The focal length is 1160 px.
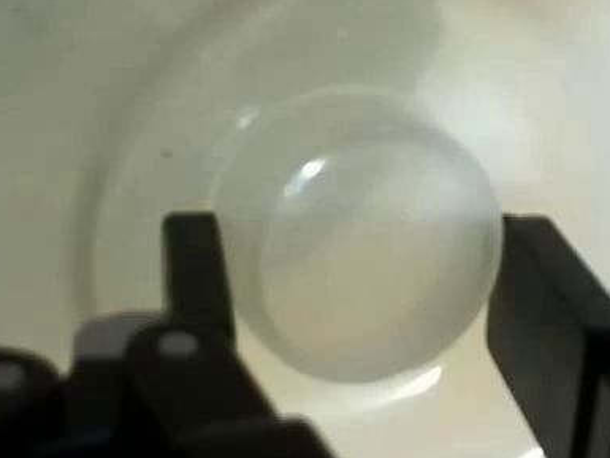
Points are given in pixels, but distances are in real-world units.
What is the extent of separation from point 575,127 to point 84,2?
0.254 ft

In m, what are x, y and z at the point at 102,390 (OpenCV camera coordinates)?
(-0.022, 0.017, 0.125)

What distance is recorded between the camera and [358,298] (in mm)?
173

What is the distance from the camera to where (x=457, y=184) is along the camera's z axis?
0.570 feet

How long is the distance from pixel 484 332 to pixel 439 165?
26 millimetres

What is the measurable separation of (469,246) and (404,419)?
3.1cm

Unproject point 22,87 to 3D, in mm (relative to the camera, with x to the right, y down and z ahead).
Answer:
(-41, -20, 163)

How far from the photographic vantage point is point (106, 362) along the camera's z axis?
0.425 ft

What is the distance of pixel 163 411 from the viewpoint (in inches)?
4.46

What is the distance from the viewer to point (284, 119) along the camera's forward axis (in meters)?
0.169

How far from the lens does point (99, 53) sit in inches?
6.44

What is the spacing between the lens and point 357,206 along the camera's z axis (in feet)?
0.558

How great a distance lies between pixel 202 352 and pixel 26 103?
57 millimetres

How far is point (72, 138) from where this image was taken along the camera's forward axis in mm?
167

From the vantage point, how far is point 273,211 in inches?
6.60

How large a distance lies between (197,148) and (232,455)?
75 mm

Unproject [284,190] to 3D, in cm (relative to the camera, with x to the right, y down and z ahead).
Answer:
(-0.3, -0.6, 16.8)
